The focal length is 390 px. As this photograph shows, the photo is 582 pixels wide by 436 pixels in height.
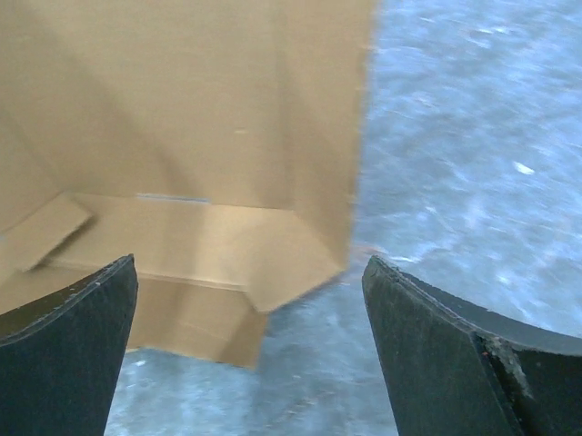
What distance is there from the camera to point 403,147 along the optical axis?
0.964ft

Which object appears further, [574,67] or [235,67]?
[574,67]

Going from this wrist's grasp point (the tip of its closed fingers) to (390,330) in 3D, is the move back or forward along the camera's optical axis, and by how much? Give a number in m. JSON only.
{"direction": "back", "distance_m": 0.025}

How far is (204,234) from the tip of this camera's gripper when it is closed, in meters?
0.123

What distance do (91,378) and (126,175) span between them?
0.614 ft

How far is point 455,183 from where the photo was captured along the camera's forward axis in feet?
0.906

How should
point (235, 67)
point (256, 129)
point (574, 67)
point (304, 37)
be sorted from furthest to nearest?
point (574, 67) → point (256, 129) → point (235, 67) → point (304, 37)

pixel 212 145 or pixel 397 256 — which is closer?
pixel 212 145

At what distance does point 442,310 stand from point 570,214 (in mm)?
215

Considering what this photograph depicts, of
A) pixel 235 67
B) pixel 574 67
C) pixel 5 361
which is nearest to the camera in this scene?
pixel 5 361

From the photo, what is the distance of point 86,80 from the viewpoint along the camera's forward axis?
202 millimetres

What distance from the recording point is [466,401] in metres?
0.081

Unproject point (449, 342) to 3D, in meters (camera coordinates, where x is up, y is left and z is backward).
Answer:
(-0.027, -0.034, -0.088)

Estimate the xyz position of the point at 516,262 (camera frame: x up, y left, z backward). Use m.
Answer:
(-0.027, -0.133, -0.245)

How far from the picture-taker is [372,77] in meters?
0.334

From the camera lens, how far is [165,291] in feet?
0.808

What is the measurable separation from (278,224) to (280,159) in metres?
0.051

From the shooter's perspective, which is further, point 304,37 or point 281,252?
point 281,252

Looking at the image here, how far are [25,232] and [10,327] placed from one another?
231 millimetres

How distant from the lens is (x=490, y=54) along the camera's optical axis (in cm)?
33.9

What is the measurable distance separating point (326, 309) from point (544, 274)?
12.7 centimetres

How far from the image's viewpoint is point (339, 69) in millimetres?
147

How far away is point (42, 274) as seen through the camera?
0.254 metres

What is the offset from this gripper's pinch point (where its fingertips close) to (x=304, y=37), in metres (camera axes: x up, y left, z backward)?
(0.089, -0.021, -0.008)

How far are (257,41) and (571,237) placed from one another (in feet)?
0.716

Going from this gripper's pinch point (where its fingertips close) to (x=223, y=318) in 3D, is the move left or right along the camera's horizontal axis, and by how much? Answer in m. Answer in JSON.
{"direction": "left", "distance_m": 0.025}

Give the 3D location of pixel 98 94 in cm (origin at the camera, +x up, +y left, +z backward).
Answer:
(6.9, 10.7, -20.8)
